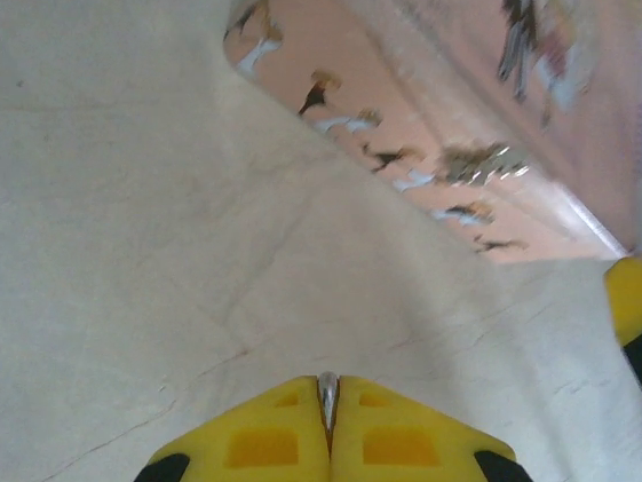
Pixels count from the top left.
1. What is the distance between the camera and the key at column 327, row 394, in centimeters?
About 8.1 centimeters
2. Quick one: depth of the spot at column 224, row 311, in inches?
About 7.6 inches
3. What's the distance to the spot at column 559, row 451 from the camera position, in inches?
About 13.7 inches
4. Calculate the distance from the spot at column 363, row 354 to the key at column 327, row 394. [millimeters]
About 160 millimeters
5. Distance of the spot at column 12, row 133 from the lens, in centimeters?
About 15.2 centimeters
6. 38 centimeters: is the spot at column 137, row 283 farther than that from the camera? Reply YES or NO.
NO
